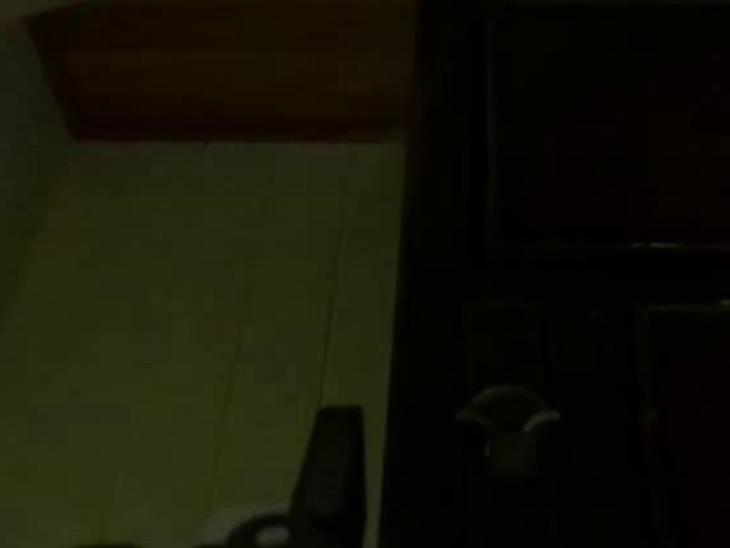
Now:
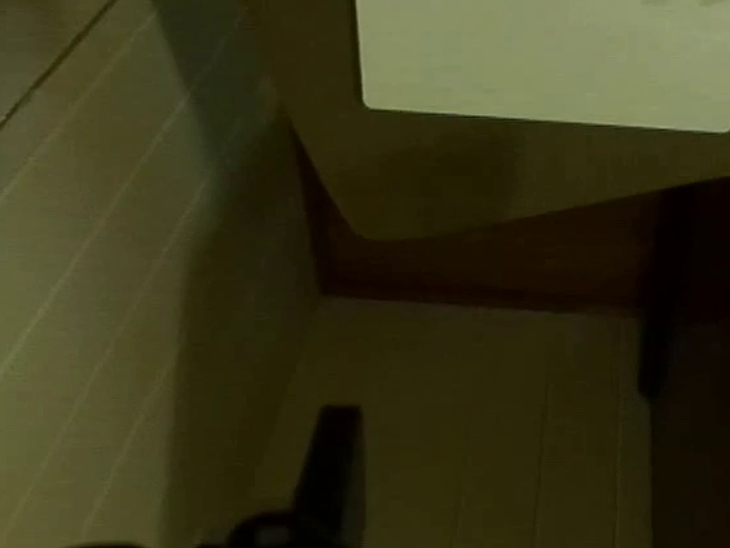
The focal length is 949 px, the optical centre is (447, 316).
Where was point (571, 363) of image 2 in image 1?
[368, 202]
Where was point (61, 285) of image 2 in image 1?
out of view
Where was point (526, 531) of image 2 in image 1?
[313, 399]
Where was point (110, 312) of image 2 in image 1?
out of view
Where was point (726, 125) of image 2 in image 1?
out of view
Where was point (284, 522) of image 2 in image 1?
on the gripper
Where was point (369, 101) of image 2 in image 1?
out of view
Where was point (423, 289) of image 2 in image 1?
[194, 128]
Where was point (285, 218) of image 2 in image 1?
out of view
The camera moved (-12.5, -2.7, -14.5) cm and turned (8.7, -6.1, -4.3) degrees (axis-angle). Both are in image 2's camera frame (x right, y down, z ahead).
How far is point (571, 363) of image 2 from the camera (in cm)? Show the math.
In image 1: (368, 202)
Lens distortion: small
Without the rotation = (368, 202) rotated by (-8.7, 6.1, 4.3) degrees = (473, 345)
Shift in x = 473 - 571 = -98 px
Pixels from centre = 473 - 447 = 26 px
Depth = (focal length * move right - pixels from centre * move ahead) / shift = (949 * (-12.5) - 26 * (-14.5)) / (-98) = (-11862.5 - (-377)) / (-98) = -11485.5 / (-98) = 117.2 cm
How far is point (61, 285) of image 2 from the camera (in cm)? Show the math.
In image 1: out of view, so can't triangulate
Depth by eye: about 62.8 cm
